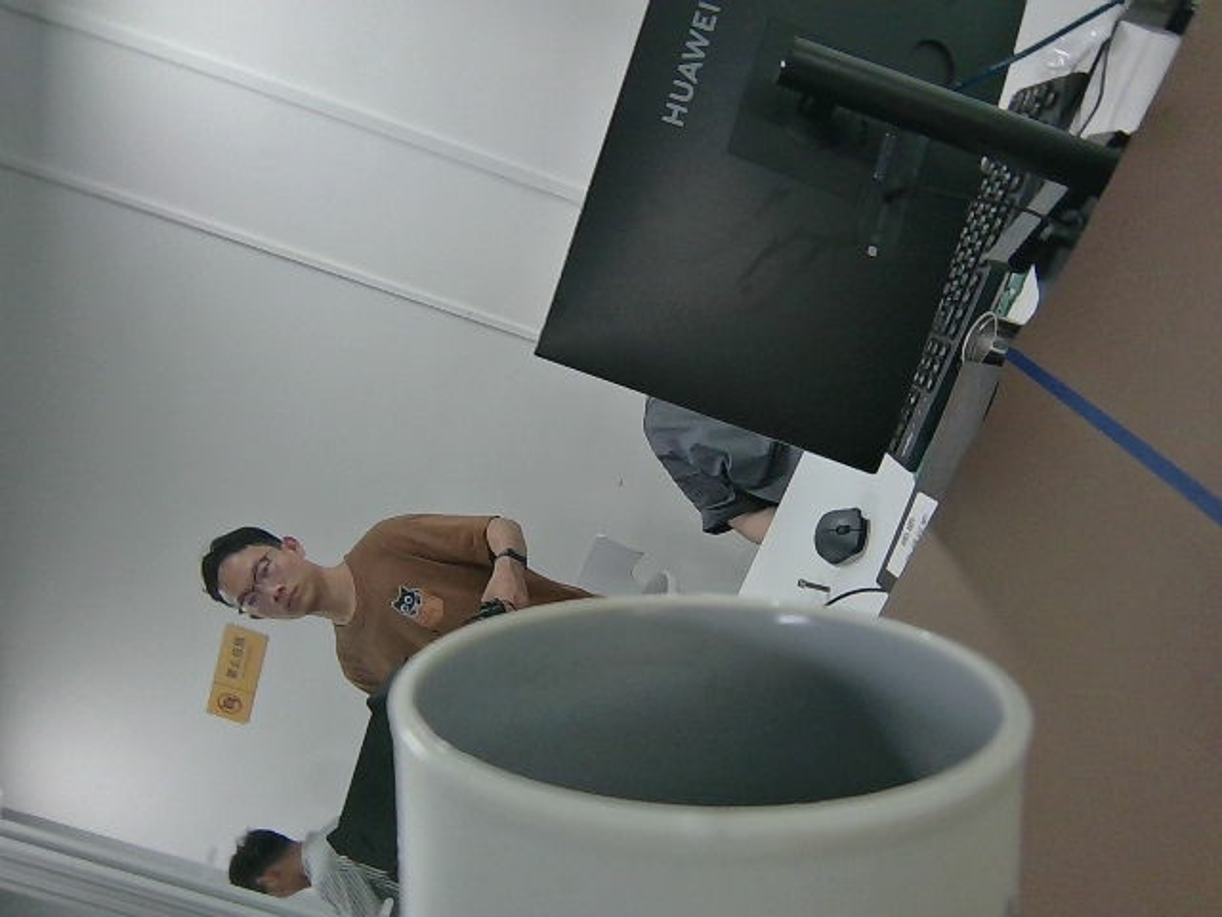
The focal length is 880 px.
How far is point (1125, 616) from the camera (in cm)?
46.7
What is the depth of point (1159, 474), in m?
0.47
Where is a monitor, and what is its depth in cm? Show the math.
Position in the image: (800, 213)
Edges: (610, 127), (957, 240)
Size in pixels = √((957 − 610)² + (240 − 127)²) = 365 px
True size ≈ 31.1 cm
Depth = focal length × true size ÷ size in pixels = 880 × 31.1 ÷ 365 = 75.0 cm
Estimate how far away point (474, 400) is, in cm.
271.2
